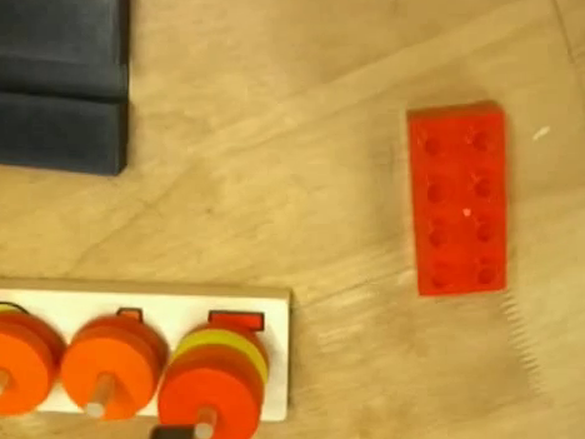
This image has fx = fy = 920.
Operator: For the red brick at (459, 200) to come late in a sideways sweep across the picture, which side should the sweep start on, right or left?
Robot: Left
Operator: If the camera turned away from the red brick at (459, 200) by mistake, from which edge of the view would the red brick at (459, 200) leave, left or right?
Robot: Right
